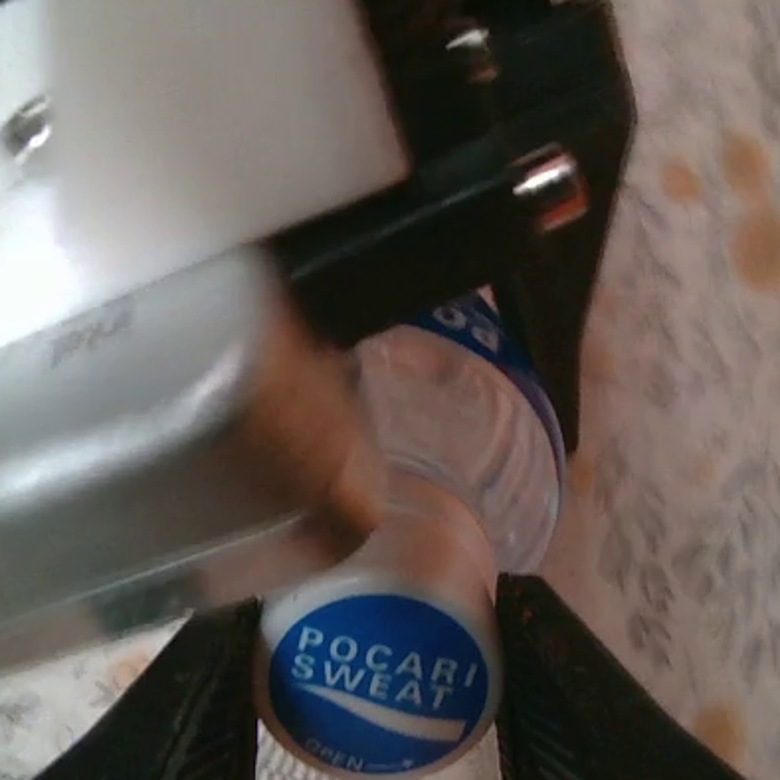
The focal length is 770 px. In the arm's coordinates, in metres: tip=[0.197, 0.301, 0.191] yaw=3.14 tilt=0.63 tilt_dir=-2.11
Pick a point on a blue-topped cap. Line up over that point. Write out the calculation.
Blue-topped cap: pixel (381, 680)
Where the gripper would land: (373, 619)
Offset right in the image ≈ -0.005 m
Offset up in the image ≈ -0.002 m
Image right, in the arm's axes = (cos(yaw), sin(yaw)) = (cos(3.14), sin(3.14)) = (-1.000, 0.002)
Image up, in the arm's axes = (-sin(yaw), cos(yaw)) = (-0.002, -1.000)
Move = offset right × image right + offset up × image up = -0.005 × (-1.000, 0.002) + (-0.002) × (-0.002, -1.000) = (0.005, 0.002) m
New position = tip + move = (0.197, 0.301) + (0.005, 0.002) = (0.202, 0.303) m
Distance to move = √(0.005² + 0.002²) = 0.005 m
Lined up to begin with (within 0.02 m)? 0.005 < 0.02, so yes
